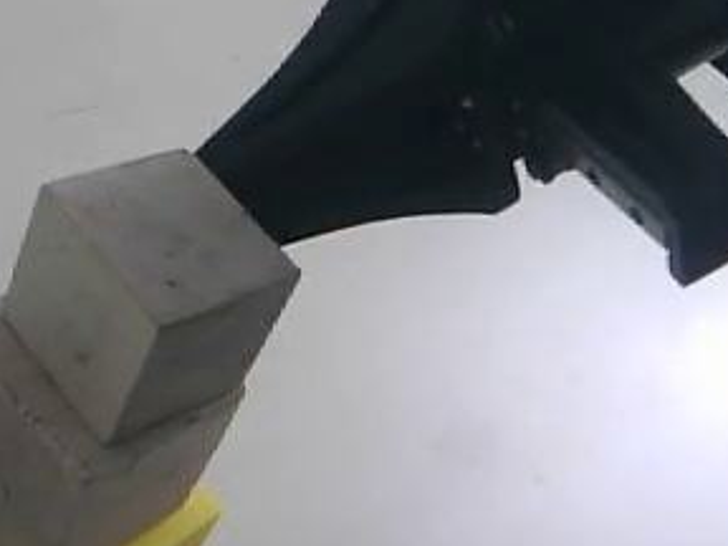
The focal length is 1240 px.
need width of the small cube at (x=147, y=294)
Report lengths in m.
It's about 0.052m across.
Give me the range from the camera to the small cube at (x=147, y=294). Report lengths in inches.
Roughly 9.2in from the viewpoint.
